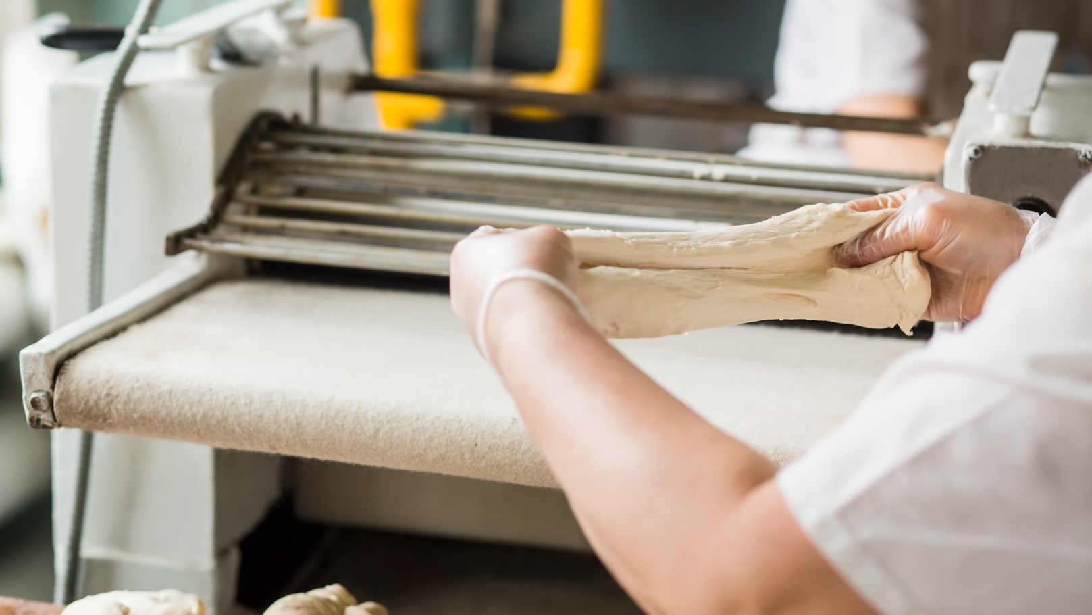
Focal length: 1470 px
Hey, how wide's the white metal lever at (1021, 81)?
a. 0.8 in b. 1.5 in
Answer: b
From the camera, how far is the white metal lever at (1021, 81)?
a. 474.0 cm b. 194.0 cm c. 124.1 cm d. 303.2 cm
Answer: c
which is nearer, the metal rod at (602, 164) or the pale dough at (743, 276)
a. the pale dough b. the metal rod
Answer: a
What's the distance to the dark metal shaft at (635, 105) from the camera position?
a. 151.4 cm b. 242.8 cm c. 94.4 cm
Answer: a
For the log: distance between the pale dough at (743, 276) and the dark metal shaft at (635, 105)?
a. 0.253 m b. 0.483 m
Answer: b
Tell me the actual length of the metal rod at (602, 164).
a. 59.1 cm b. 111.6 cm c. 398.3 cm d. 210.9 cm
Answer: a
